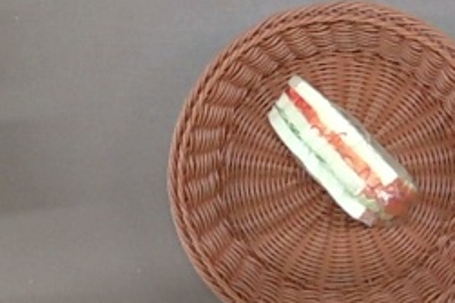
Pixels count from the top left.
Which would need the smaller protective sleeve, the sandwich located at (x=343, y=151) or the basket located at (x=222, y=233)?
the sandwich
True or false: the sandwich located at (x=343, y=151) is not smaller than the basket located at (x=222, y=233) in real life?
false
